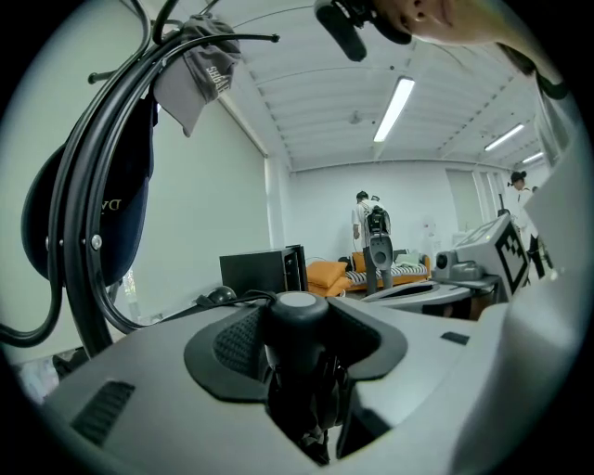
Pick the nearer of the surface at (308,256) and the surface at (366,285). -> surface at (366,285)
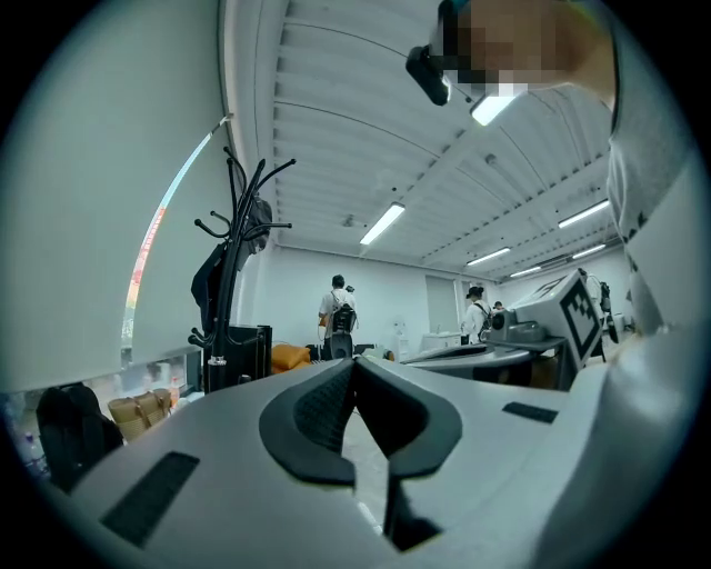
Pick the nearer of the surface at (348,247) and the surface at (416,146). -> surface at (416,146)
